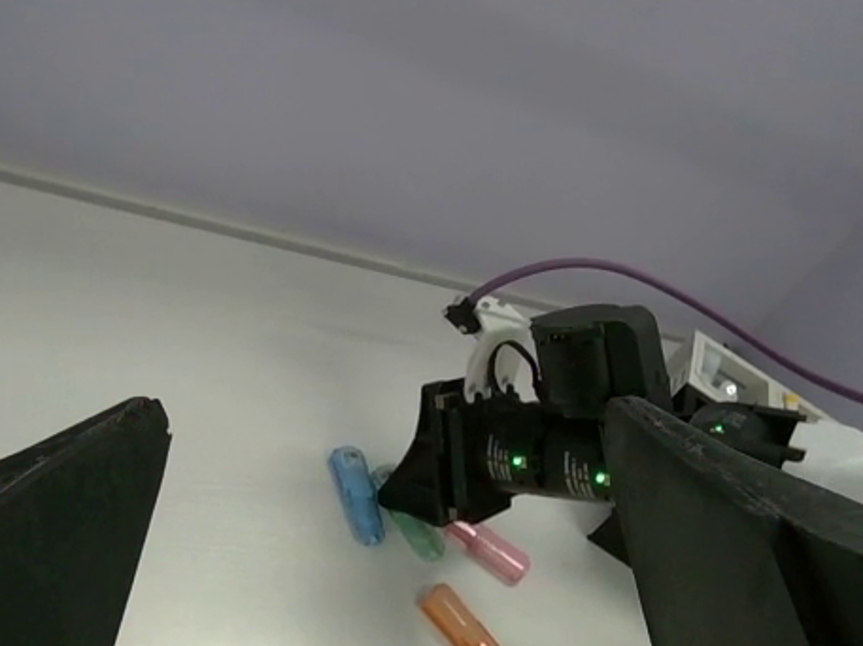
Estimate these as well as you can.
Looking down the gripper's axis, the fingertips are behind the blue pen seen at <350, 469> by 19cm.
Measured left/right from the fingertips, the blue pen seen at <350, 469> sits 4cm to the left.
